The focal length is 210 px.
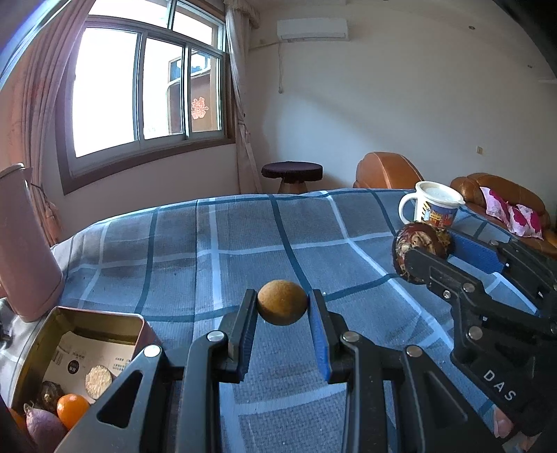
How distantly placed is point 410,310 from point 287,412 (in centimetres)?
16.6

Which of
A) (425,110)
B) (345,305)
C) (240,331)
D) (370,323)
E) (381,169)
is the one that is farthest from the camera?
(425,110)

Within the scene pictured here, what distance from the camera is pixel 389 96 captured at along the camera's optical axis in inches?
69.08

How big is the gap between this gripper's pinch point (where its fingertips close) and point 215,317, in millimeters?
106

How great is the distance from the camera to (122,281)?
0.796 feet

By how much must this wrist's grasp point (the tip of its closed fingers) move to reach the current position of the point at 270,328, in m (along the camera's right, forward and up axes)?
(-0.009, 0.062, -0.049)

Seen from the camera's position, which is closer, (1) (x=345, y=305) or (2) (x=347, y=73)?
(1) (x=345, y=305)

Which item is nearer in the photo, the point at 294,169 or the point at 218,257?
the point at 218,257

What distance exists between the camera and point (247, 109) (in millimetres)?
2121

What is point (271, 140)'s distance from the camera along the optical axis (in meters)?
2.377

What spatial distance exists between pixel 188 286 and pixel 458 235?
11.00 inches

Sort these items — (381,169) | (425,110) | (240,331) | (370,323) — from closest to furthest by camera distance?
(240,331) < (370,323) < (381,169) < (425,110)

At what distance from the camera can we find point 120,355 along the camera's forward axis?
143mm

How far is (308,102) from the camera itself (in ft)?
6.720

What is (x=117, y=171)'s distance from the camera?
90.4 centimetres

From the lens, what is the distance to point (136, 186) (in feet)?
3.530

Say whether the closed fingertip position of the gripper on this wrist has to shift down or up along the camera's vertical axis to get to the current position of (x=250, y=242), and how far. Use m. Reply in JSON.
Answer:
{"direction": "up", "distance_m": 0.031}

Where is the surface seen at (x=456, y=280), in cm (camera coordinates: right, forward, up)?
(8.9, 8.0, -2.0)

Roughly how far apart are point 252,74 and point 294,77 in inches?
20.16

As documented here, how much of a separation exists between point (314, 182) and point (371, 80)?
145.4cm

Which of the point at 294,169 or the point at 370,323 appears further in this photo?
the point at 294,169

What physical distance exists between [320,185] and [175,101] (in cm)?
185.2

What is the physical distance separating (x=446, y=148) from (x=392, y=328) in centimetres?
275.4

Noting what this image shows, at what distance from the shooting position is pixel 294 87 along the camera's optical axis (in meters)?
1.992

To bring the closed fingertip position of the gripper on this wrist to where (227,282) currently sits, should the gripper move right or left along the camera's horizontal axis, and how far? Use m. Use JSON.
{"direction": "left", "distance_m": 0.063}

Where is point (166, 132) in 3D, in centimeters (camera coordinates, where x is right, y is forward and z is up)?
(-88.8, 135.3, 84.0)

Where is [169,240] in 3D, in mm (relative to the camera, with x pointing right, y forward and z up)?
(-170, 298, 0)
